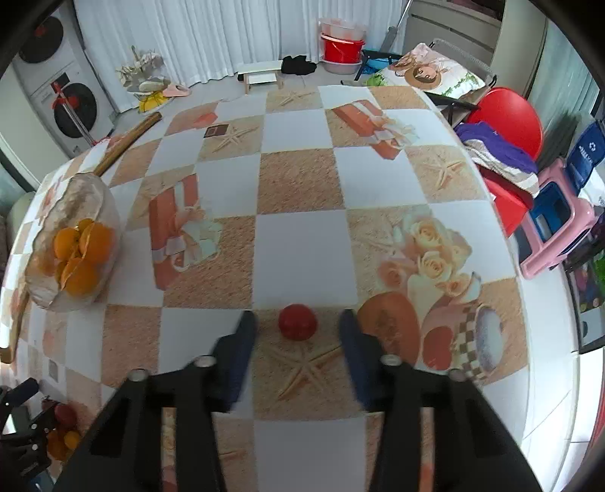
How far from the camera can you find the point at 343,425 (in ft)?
0.336

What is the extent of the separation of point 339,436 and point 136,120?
2325 millimetres

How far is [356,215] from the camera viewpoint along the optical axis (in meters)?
0.154

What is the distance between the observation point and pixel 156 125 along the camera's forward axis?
23.8cm

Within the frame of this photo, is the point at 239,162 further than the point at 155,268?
Yes

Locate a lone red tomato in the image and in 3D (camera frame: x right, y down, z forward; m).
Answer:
[298,322], at (0.001, 0.032, 0.113)

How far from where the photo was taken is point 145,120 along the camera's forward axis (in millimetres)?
233

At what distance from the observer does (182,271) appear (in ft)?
0.482

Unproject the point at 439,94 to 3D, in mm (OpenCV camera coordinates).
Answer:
(474, -546, 518)

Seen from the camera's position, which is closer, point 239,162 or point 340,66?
point 239,162

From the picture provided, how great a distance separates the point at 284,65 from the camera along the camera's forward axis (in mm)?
1352

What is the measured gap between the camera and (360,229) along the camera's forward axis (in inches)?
5.90

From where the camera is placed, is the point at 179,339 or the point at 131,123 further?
the point at 131,123

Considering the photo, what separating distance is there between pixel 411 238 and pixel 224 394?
13.9 centimetres

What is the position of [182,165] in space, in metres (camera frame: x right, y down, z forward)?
(-0.111, -0.090, 0.193)

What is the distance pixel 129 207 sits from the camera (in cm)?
17.9

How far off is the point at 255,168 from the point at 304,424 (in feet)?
0.612

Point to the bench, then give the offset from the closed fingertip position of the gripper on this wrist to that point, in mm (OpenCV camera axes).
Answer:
(263, 67), offset (-219, -1301, 1012)
